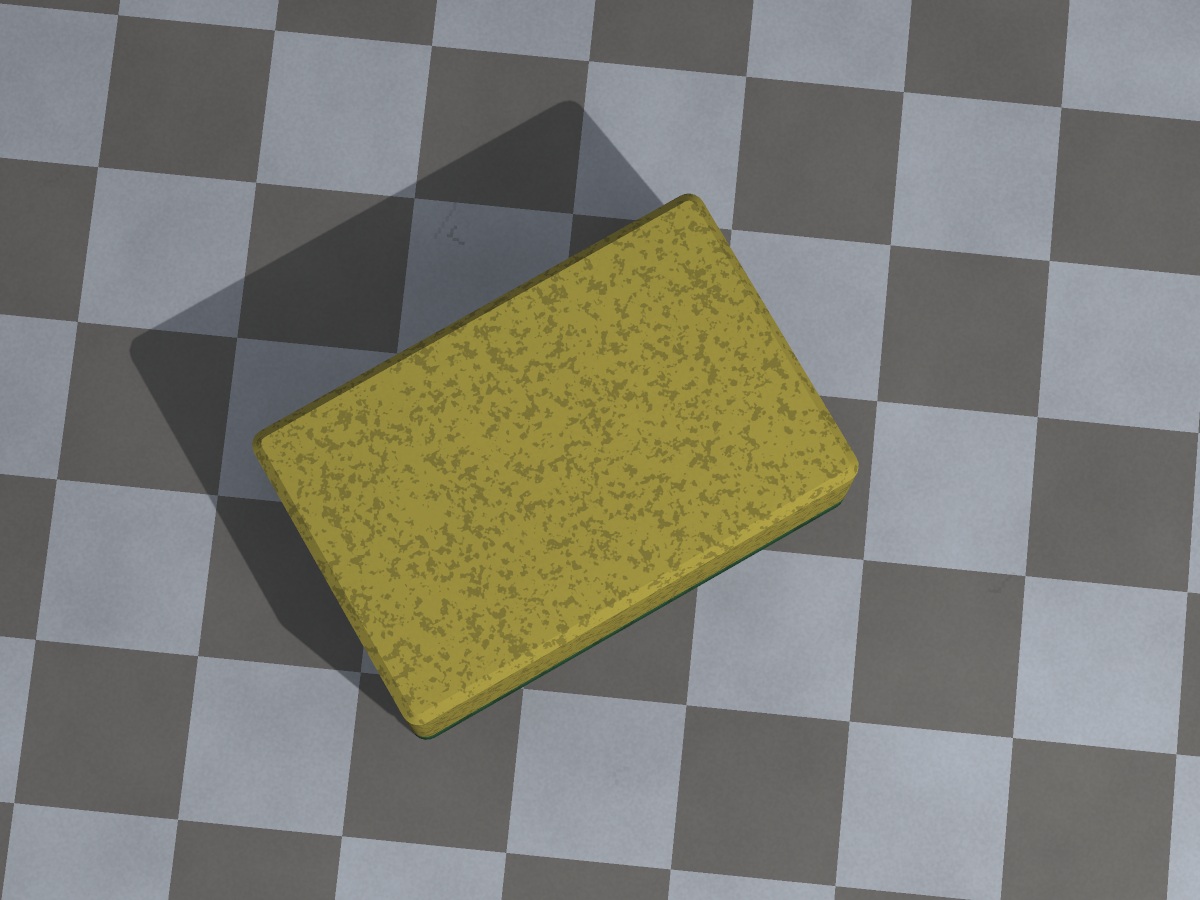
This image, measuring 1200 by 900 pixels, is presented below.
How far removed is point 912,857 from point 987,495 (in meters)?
0.078

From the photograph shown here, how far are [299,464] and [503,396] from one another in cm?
4.3

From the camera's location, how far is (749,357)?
62.9 cm

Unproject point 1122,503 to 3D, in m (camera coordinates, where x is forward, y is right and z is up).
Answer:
(0.663, 0.111, -0.011)

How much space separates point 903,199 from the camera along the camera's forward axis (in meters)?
0.674

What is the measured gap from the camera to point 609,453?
0.626 metres

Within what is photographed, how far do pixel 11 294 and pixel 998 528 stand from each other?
0.708 ft

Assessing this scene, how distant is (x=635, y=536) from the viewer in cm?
62.3

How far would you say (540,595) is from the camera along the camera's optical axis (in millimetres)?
620

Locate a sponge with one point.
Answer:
[557, 465]

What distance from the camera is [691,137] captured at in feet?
2.218

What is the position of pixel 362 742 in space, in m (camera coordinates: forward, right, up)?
(0.653, -0.049, -0.061)

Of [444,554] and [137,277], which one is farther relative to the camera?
[137,277]

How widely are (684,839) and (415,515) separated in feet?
0.298

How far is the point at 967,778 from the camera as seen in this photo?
2.141 feet

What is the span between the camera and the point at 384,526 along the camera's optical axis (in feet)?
2.043
